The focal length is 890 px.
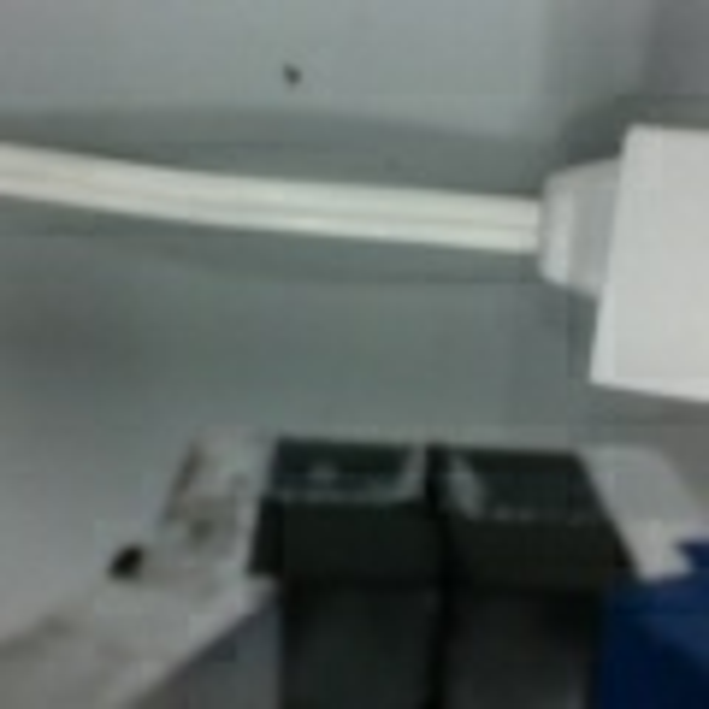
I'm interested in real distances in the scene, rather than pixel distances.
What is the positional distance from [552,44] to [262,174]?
41 millimetres

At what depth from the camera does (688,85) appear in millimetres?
113

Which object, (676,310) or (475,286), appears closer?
(676,310)

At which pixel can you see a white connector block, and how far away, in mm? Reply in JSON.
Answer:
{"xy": [635, 280], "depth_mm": 102}

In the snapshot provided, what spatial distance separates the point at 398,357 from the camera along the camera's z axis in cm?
13.4

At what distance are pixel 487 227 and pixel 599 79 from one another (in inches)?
0.91

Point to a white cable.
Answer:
(268, 209)

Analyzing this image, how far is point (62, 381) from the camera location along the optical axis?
0.14 metres

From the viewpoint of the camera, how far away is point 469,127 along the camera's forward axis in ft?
0.39

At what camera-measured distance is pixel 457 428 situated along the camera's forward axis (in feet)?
0.45

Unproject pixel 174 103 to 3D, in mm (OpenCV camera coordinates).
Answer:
(-28, -37, 121)

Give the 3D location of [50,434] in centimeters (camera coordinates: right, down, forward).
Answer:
(-5.4, 0.8, 14.6)

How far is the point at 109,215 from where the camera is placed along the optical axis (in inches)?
5.10

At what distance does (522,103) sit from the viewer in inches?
4.56

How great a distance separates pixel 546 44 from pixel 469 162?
0.056 feet

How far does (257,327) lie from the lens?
134 millimetres

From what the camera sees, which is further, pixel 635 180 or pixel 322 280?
pixel 322 280
